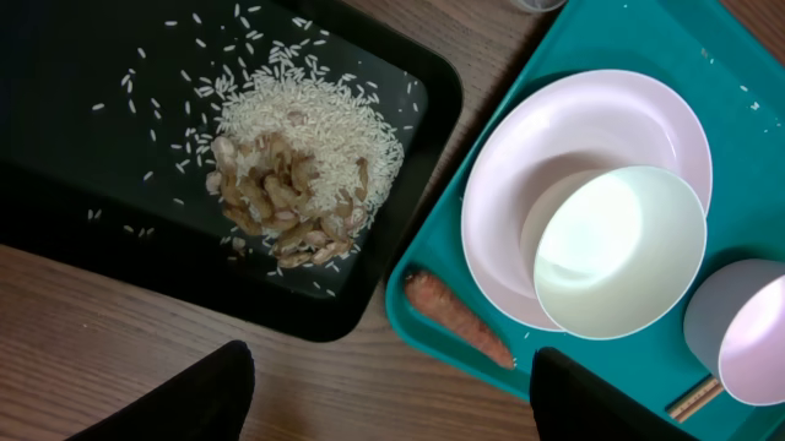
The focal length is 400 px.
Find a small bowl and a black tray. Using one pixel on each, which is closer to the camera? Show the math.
Small bowl: at (622, 243), depth ≈ 29.5 cm
Black tray: at (80, 153), depth ≈ 23.4 cm
Comparison: 23.4 < 29.5
Closer: black tray
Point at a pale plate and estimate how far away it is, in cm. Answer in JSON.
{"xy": [606, 120], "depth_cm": 27.0}
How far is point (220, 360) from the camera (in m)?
0.080
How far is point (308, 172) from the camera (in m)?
0.237
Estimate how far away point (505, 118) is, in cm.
25.0
